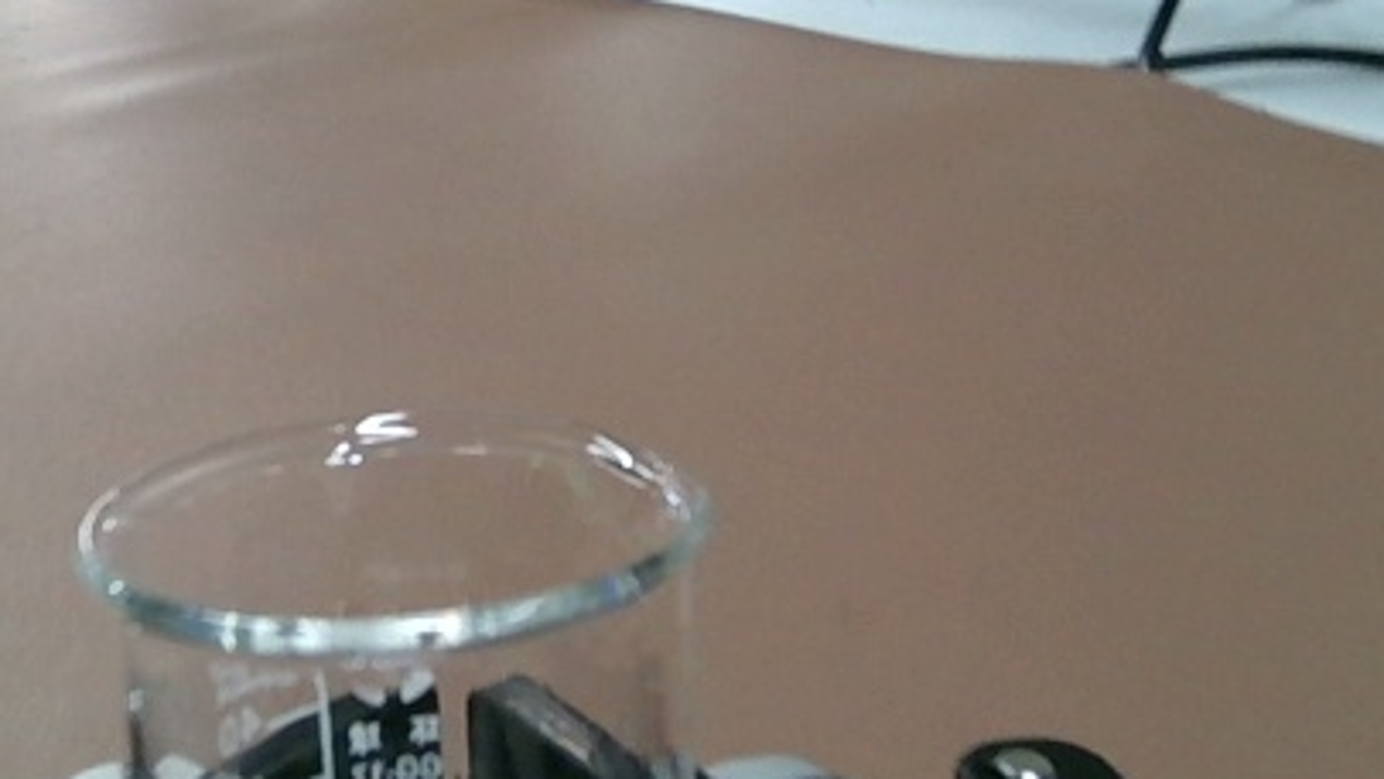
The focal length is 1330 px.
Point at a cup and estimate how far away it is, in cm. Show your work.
Location: (411, 773)
Opposite edges: (131, 714), (685, 714)
Apparent size = 685 - 131 = 554 px
True size ≈ 4.2 cm
Depth = focal length × true size / apparent size = 1330 × 4.2 / 554 = 10.1 cm
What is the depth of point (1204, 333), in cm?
26.2
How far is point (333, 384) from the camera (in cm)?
27.2
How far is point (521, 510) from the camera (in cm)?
13.9
